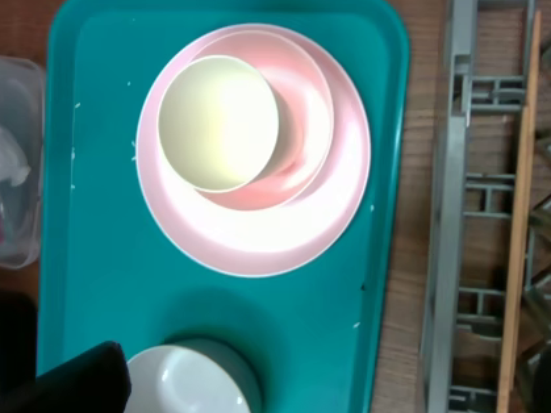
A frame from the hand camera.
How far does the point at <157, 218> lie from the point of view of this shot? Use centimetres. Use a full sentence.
The distance between the lens and the point at <157, 218> is 35.0 cm.
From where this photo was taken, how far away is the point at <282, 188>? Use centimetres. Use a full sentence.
The camera is separated from the point at <282, 188> by 30.1 cm.
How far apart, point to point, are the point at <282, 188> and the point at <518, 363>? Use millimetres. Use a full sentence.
The point at <518, 363> lies at a distance from the point at <282, 188> of about 203 mm.
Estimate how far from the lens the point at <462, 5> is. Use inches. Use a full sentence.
The range from the camera to the point at <462, 5> is 7.5 in.
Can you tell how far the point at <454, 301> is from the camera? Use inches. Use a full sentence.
The point at <454, 301> is at a depth of 8.0 in.
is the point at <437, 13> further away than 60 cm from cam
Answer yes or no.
No
